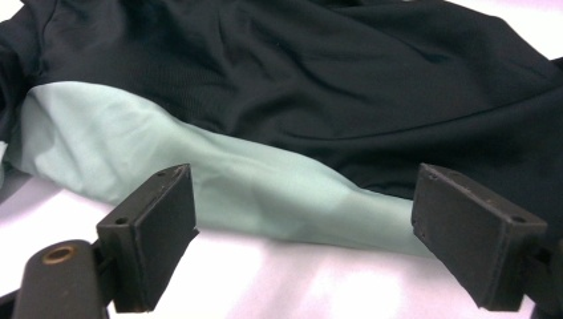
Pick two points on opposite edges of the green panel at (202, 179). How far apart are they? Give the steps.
Physical size: about 24.0 cm
Endpoints: (20, 113), (412, 255)
Size in the image = sqrt((412 - 20)^2 + (255 - 113)^2) = 417 px
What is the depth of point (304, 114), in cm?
16.0
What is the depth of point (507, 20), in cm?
22.5
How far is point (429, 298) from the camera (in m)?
0.14
